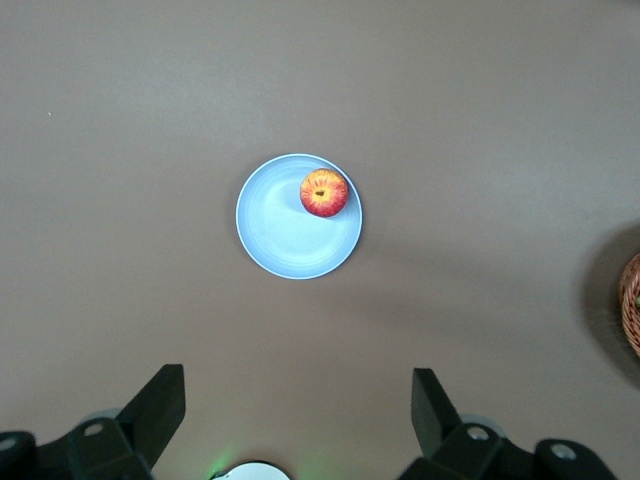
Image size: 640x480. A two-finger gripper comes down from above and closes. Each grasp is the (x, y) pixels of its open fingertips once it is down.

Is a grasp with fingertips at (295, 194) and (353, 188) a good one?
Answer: Yes

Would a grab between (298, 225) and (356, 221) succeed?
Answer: No

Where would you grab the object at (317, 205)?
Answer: [[295, 191], [353, 194]]

